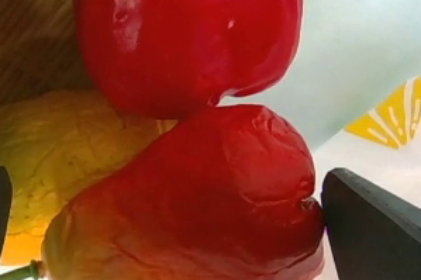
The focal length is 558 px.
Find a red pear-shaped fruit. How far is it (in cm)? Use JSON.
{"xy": [190, 217], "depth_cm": 13.5}
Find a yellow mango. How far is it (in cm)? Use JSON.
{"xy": [65, 155], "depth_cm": 17.7}
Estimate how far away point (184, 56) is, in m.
0.158
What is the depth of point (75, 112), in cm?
18.6
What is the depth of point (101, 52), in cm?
16.0
